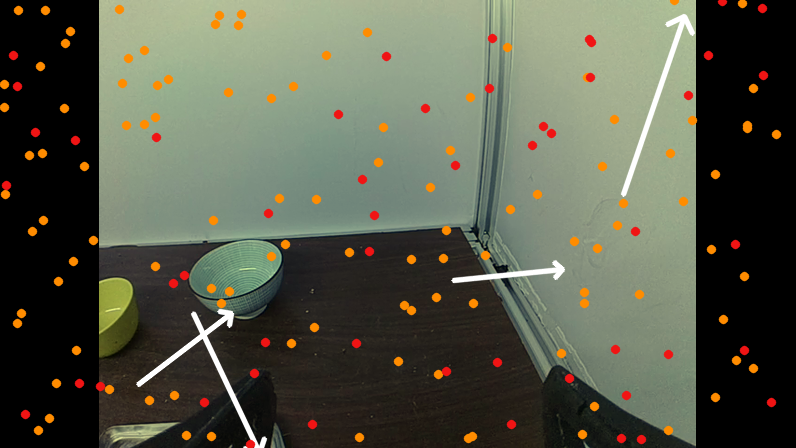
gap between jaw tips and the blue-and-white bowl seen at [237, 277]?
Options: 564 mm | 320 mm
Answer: 320 mm
